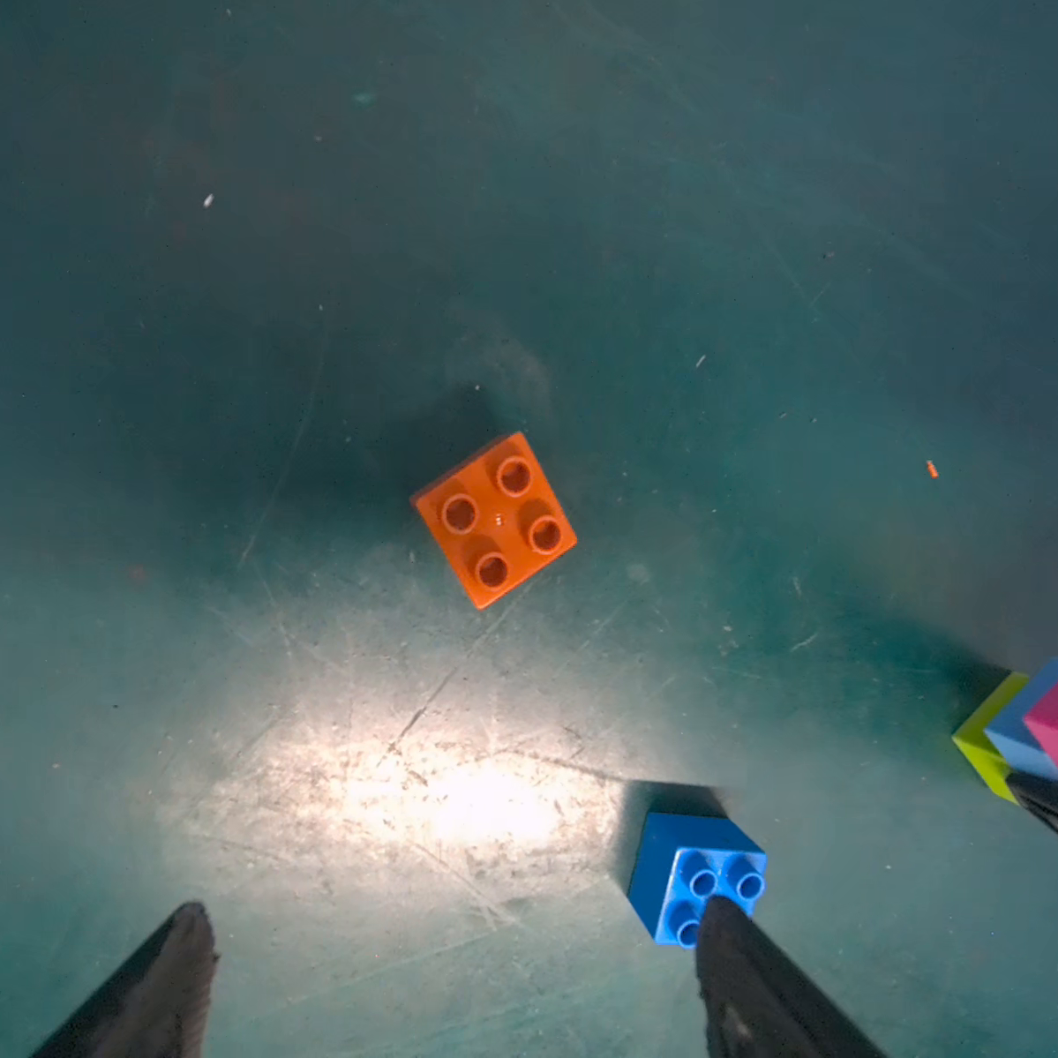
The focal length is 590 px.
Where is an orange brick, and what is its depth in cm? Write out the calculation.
Position in the image: (491, 508)
Opposite edges: (464, 463), (532, 575)
Apparent span = √((532 − 464)² + (575 − 463)²) = 131 px
Real span ≈ 3.2 cm
Depth = focal length × real span / apparent span = 590 × 3.2 / 131 = 14.4 cm
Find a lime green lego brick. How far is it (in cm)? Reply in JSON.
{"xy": [972, 743], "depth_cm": 20.2}
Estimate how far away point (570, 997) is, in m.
0.204
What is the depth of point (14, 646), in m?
0.155
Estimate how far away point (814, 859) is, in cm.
21.0
